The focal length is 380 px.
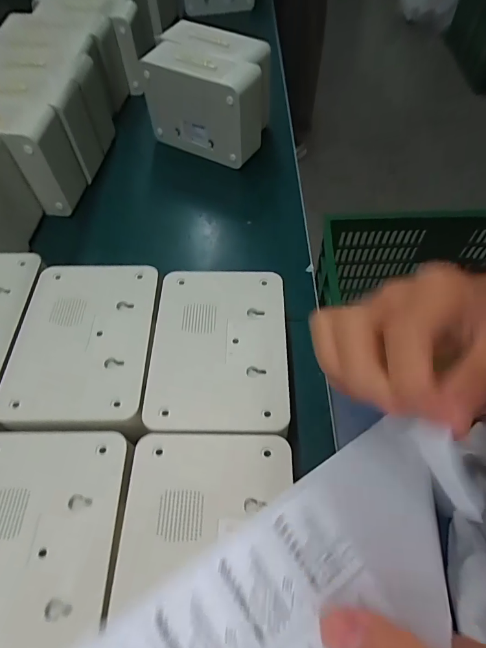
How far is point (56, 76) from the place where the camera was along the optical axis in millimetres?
406

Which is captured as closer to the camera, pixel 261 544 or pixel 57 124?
pixel 261 544

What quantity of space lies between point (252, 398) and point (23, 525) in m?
0.16

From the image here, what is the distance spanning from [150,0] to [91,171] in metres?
0.35

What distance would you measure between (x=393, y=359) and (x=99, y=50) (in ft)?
1.74

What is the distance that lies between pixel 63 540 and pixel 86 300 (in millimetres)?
175

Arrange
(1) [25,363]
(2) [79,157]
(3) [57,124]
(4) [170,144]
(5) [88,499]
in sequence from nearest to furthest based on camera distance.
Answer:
(5) [88,499], (1) [25,363], (3) [57,124], (2) [79,157], (4) [170,144]

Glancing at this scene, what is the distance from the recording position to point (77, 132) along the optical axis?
427mm

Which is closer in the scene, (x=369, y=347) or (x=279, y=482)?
(x=369, y=347)

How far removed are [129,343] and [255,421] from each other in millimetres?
113

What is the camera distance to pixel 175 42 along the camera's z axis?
0.45 m

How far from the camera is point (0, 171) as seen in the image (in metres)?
0.37

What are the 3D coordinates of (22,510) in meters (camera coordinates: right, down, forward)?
(-0.134, 0.113, 0.231)

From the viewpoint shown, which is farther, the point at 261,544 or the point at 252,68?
the point at 252,68

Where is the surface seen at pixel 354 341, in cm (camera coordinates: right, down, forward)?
(5.3, 0.8, 18.3)

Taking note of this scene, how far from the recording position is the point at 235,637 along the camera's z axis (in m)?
0.15

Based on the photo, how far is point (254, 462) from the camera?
0.25 m

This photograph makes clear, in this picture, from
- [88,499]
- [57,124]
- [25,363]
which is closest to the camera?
[88,499]

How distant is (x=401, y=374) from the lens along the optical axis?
169 mm

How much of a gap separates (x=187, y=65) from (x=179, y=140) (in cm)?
9.2

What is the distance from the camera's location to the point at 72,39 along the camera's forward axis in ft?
1.49

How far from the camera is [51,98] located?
0.39 m

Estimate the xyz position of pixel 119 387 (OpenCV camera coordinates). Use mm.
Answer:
(-89, 46, 276)
